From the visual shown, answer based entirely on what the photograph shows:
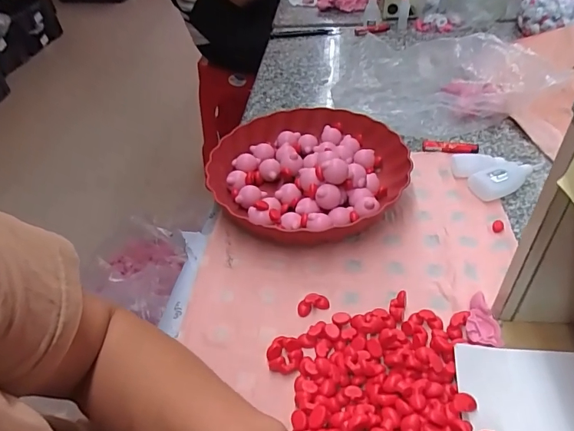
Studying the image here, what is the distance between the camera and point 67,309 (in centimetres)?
29.5

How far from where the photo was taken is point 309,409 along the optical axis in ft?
1.103

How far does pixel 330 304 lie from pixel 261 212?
128 mm

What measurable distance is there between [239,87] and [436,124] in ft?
3.498

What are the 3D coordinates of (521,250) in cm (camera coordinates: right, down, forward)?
(18.7, 2.8, 33.0)

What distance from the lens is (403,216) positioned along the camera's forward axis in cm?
50.5

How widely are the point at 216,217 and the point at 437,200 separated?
0.277 meters

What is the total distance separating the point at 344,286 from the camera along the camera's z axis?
17.44 inches

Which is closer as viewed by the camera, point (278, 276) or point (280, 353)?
point (280, 353)

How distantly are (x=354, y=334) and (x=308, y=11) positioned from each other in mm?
967

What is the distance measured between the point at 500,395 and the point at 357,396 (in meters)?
0.112

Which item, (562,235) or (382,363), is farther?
(382,363)

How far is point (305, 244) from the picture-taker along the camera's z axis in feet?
1.536

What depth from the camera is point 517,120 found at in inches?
24.33

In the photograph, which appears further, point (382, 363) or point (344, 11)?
point (344, 11)

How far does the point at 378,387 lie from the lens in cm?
34.0

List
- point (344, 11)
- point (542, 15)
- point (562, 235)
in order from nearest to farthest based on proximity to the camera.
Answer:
point (562, 235), point (542, 15), point (344, 11)

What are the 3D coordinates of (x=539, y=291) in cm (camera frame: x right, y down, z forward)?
(20.8, 6.3, 34.0)

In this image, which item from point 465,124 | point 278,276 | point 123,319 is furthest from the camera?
point 465,124

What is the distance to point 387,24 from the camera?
939 mm

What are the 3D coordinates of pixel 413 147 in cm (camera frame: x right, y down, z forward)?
(18.4, -9.8, 61.3)

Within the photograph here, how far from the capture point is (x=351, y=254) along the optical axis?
47.0 centimetres

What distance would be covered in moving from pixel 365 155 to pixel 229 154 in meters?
0.182
